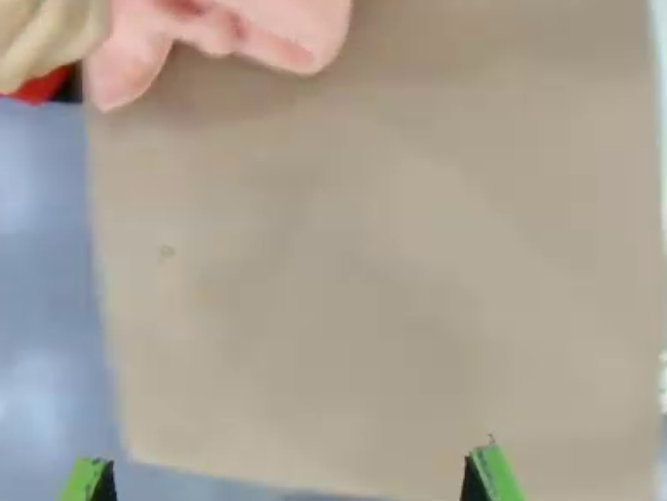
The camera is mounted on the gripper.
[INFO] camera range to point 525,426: 540 millimetres.
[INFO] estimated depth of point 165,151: 645 millimetres.
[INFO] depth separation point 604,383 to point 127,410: 197 millimetres.
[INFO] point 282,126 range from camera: 596 millimetres.
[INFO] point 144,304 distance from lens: 677 millimetres.
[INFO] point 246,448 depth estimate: 652 millimetres.
